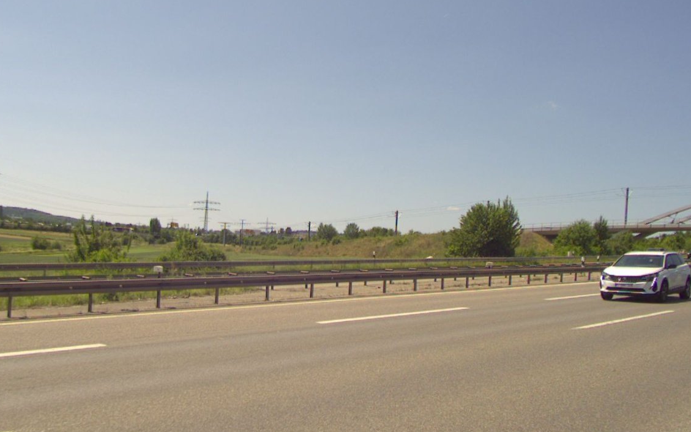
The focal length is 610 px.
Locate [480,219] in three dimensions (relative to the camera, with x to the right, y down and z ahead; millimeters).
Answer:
(14607, 436, 70847)

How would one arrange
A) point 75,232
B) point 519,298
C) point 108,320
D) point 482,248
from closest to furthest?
point 108,320
point 519,298
point 75,232
point 482,248

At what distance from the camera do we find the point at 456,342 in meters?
10.3

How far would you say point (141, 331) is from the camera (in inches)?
422

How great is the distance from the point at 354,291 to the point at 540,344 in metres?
12.9

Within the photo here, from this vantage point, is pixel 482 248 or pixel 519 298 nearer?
pixel 519 298

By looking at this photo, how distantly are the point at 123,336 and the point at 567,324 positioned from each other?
9.33 m

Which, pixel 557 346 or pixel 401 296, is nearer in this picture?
pixel 557 346

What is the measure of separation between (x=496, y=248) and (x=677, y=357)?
212 ft

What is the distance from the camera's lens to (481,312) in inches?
619

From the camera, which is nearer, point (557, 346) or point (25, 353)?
point (25, 353)

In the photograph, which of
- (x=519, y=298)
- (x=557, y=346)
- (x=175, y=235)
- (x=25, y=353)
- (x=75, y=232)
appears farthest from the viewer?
(x=175, y=235)

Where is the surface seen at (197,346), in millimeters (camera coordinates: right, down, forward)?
(-2282, 1941, 9113)

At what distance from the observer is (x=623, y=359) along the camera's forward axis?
30.0 feet

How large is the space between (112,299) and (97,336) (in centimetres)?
791

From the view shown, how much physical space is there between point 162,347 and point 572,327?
27.2 ft

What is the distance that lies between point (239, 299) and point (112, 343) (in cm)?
942

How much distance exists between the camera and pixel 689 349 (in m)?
10.4

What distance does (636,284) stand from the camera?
69.8 ft

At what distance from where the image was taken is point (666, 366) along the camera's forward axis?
8729 millimetres

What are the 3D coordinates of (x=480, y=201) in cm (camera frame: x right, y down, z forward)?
(1472, -152, 7150)

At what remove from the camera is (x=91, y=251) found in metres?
32.1

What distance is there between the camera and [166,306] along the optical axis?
51.7 feet
